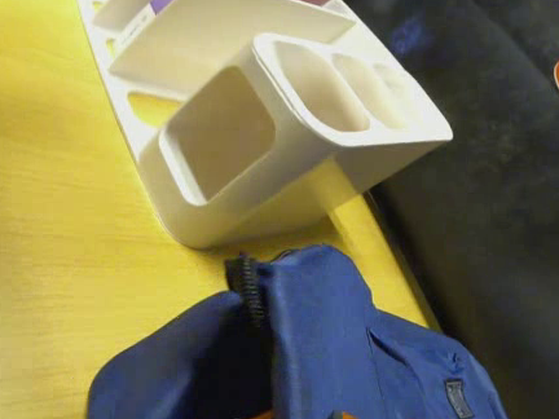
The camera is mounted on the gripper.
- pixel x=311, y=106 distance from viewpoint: 11.4 inches
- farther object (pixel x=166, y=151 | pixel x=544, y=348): pixel x=544, y=348
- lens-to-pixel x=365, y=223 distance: 22.6 inches
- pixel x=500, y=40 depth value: 17.6 inches
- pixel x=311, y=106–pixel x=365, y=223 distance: 12.5 inches
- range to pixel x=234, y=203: 10.0 inches
